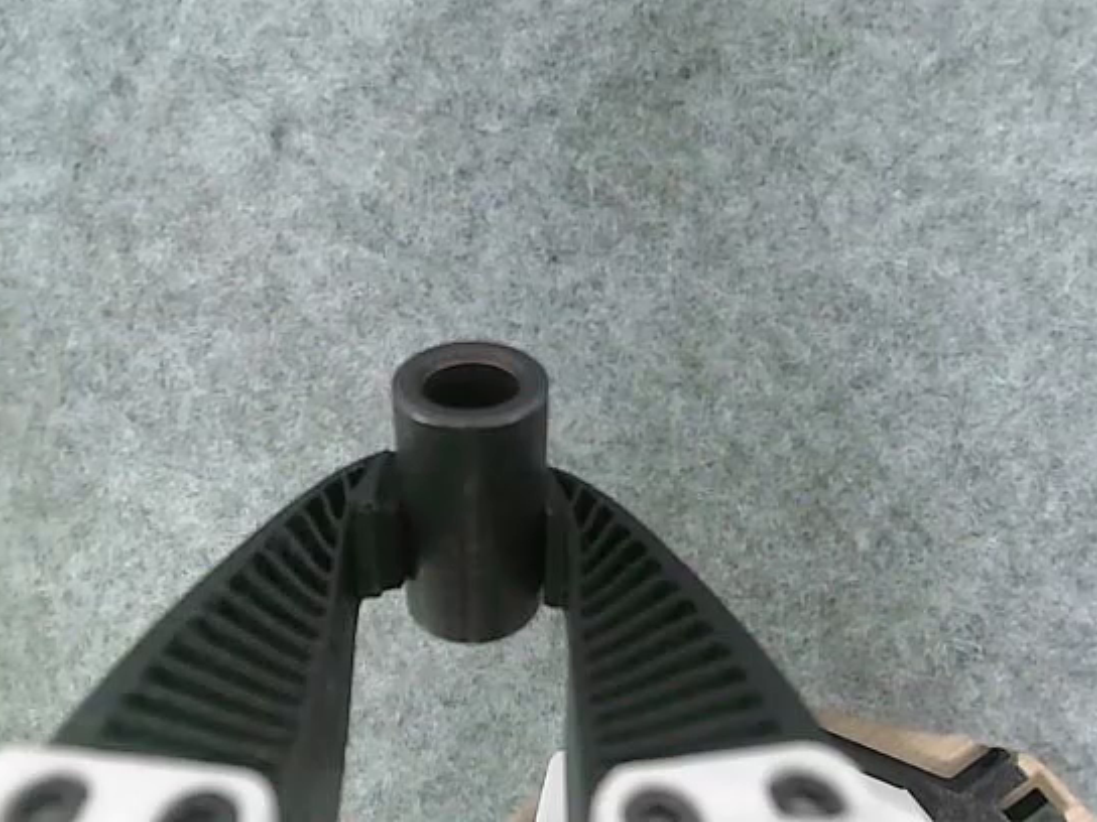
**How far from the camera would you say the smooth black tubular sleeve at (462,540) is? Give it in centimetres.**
11.7

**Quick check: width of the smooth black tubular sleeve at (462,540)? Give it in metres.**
0.019

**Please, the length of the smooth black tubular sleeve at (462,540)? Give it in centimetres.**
4.2

